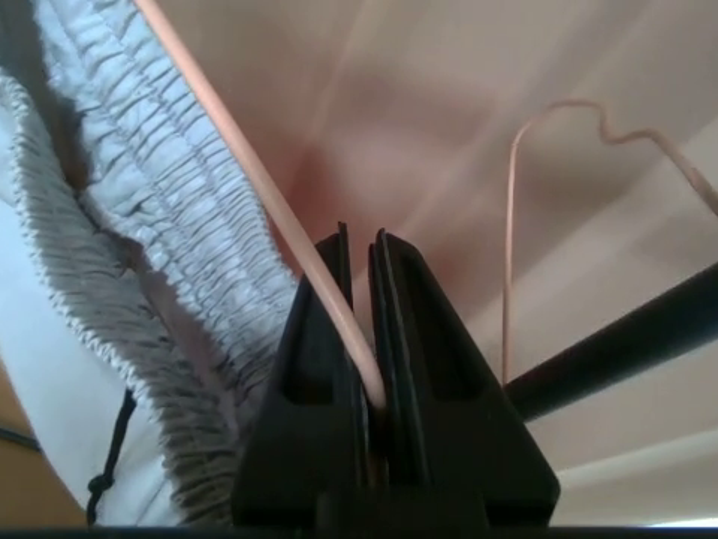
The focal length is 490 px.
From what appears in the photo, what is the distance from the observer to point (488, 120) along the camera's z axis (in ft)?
1.371

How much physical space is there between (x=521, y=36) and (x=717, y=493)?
2.608 ft

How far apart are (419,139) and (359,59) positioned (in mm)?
94

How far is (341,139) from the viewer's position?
449 mm

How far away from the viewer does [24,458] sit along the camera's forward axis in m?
0.814

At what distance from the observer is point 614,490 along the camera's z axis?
0.924m

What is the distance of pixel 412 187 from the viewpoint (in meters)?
0.486

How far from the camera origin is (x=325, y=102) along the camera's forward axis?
0.416 m

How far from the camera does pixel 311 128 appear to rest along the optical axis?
1.450 ft

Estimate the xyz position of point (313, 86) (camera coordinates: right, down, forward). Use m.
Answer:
(-0.038, -0.153, 0.404)

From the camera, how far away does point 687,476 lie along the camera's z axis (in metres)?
0.817

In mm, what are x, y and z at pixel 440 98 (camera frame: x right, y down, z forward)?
(67, -140, 402)

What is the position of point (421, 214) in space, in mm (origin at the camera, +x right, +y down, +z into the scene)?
(65, -57, 517)

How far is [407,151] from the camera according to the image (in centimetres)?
45.2
